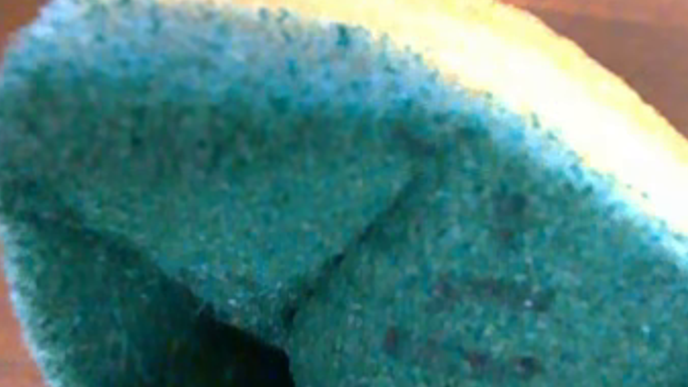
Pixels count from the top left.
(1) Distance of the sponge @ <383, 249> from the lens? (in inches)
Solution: 2.4 in.
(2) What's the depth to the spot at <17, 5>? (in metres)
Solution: 0.398 m.
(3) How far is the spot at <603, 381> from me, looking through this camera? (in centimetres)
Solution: 6.0 cm.
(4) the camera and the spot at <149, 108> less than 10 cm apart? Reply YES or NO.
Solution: YES.
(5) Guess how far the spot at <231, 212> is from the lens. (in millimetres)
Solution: 61 mm.
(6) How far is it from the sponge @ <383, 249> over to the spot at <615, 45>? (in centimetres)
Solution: 37.2 cm.
